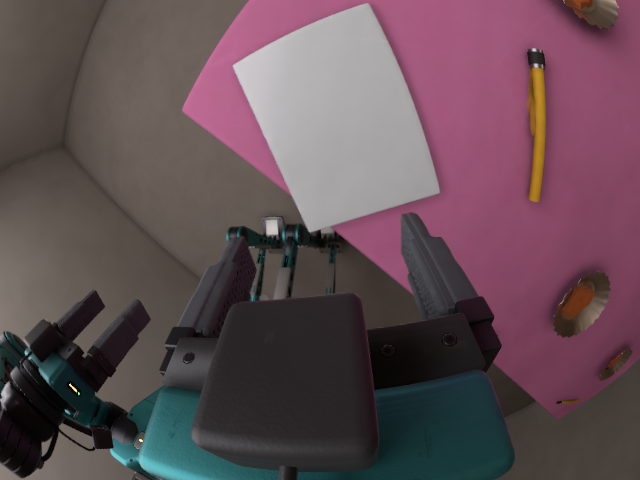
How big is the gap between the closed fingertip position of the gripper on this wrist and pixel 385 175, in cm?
23.9

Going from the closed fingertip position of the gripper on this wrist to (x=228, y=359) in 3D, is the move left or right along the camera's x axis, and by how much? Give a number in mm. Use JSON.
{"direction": "left", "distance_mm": 20}

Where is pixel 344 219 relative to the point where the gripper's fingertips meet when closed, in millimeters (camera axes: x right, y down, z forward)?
(36, -34, 243)

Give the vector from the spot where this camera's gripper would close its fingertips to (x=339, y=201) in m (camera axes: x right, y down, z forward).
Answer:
(0.027, -0.061, 0.231)

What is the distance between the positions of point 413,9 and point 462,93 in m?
0.14

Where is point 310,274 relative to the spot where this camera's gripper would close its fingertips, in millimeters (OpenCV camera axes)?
(-54, 186, 1244)

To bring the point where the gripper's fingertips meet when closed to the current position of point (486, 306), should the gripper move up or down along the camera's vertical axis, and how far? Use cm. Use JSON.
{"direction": "down", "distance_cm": 2.1}

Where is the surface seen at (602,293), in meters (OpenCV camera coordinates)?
(0.678, 0.128, 0.342)

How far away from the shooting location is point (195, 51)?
919 millimetres

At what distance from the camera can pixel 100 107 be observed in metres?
1.11

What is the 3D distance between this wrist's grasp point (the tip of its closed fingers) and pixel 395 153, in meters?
0.24

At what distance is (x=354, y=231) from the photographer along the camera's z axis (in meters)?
0.42

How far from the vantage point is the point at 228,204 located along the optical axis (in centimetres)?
128.7

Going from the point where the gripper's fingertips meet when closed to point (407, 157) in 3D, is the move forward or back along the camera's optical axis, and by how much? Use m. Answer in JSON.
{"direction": "forward", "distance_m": 0.181}

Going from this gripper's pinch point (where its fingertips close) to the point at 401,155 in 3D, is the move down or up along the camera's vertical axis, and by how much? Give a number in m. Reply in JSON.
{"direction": "up", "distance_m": 0.121}

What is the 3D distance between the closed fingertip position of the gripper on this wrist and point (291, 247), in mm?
620

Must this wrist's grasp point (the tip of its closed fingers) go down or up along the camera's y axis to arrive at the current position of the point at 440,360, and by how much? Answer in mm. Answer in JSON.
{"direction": "down", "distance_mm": 29}

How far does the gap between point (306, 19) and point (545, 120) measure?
378 mm

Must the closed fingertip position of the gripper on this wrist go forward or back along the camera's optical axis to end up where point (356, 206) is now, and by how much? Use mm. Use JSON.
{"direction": "forward", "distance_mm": 230}

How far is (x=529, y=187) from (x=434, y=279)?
1.263 feet
